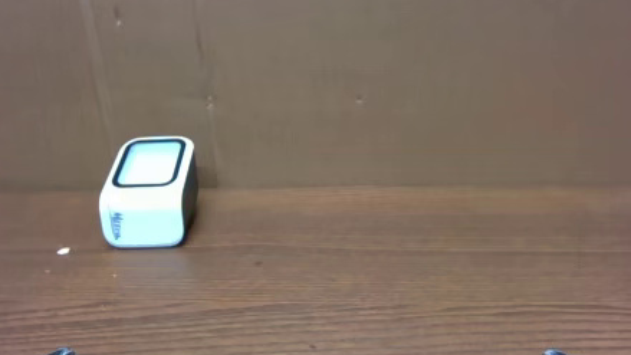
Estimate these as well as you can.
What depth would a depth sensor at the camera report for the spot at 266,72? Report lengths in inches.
Around 23.4 inches
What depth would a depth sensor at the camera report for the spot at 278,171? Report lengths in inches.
Around 25.5 inches
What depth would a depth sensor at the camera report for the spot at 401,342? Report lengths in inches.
Around 14.1 inches
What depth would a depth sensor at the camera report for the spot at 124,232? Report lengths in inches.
Around 19.6 inches
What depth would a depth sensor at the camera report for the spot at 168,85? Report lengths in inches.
Around 24.0 inches
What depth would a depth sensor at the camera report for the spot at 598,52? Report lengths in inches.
Around 22.0 inches
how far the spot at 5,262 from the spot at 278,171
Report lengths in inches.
Around 13.4 inches
